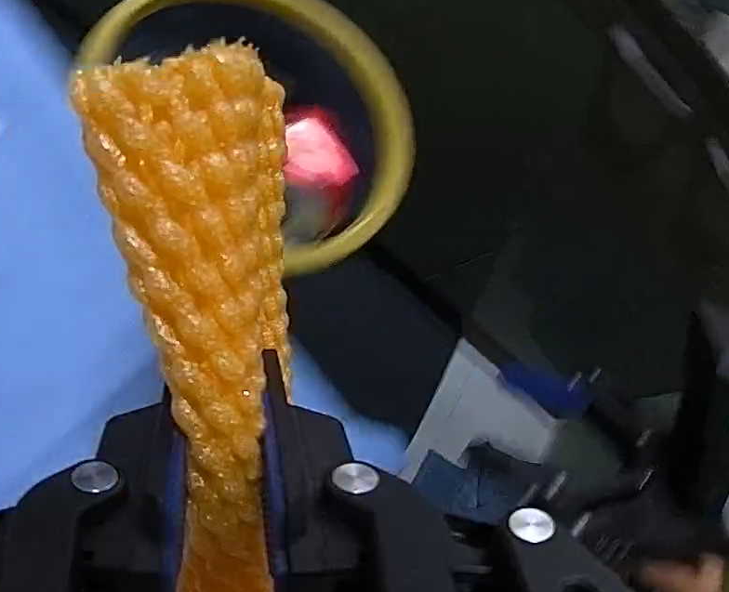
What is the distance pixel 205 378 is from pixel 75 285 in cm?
17.5

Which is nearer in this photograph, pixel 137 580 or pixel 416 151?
pixel 137 580

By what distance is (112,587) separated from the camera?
6.4 cm

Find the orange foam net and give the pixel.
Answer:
[202,270]

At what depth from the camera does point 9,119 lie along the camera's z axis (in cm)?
22.8

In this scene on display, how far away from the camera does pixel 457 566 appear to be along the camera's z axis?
0.239 feet

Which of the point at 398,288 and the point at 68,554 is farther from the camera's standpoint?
the point at 398,288

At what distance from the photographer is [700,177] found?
0.631 m

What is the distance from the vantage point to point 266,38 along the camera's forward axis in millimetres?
422

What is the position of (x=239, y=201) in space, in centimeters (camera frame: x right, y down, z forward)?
(-2.0, -1.5, 8.8)

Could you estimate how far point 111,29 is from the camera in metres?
0.312

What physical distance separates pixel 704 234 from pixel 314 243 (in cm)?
61.9

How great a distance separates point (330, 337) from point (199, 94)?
100.2 cm

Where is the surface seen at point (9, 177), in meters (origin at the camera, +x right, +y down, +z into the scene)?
(-0.163, -0.054, 0.224)

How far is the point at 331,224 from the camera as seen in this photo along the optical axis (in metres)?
0.363

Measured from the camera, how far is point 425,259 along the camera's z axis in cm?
107.8

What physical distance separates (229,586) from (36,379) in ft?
0.519

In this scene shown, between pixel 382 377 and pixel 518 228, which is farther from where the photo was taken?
pixel 382 377
